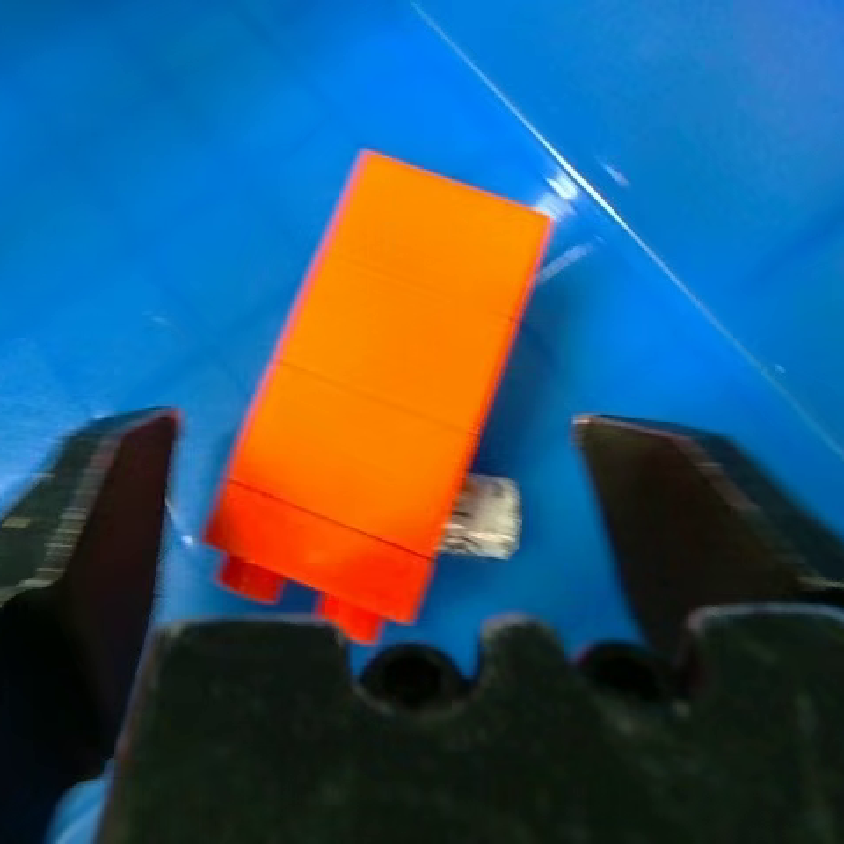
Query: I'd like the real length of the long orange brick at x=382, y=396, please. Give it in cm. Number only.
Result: 6.6
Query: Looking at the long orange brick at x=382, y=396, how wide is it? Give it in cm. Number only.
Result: 3.2
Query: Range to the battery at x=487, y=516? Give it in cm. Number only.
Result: 11.3
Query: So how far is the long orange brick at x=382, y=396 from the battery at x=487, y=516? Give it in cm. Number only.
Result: 2.9
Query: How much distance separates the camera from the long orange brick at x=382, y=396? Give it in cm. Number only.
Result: 10.1
